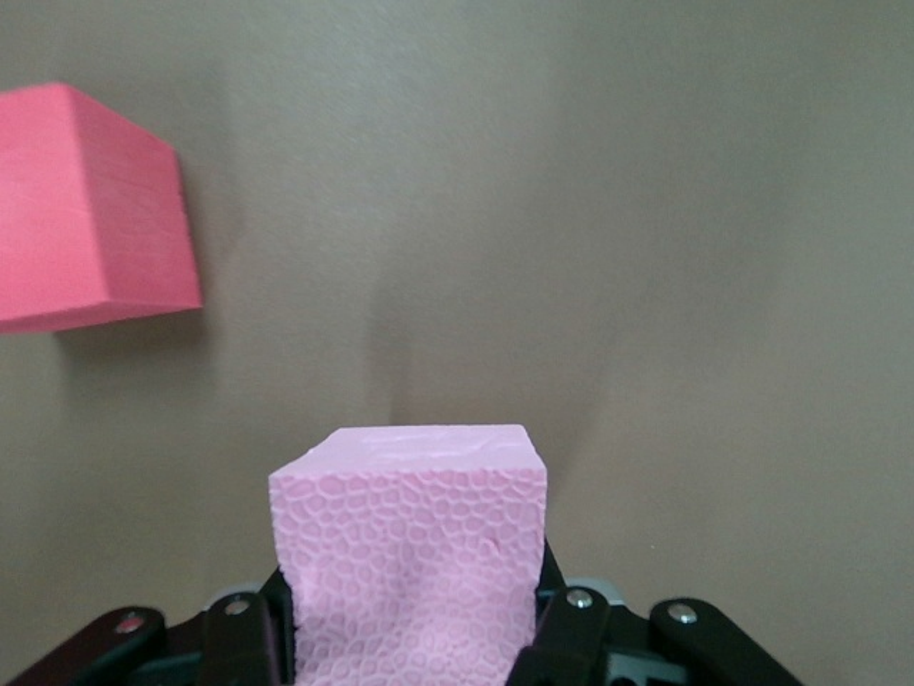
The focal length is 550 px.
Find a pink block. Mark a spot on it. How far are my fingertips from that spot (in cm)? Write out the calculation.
Where the fingertips would meet: at (423, 546), depth ≈ 16.4 cm
Pink block: at (407, 528), depth ≈ 11.6 cm
Forward = object depth − fingertip depth = 11.6 − 16.4 = -4.8 cm
Right of the fingertips ≈ 0.0 cm
Down from the fingertips ≈ -2.1 cm
Total distance = √(forward² + right² + down²) = √((-4.8)² + 0.0² + (-2.1)²) = 5.2 cm
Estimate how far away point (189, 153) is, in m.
0.209
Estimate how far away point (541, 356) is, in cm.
21.5
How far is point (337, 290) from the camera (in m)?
0.213
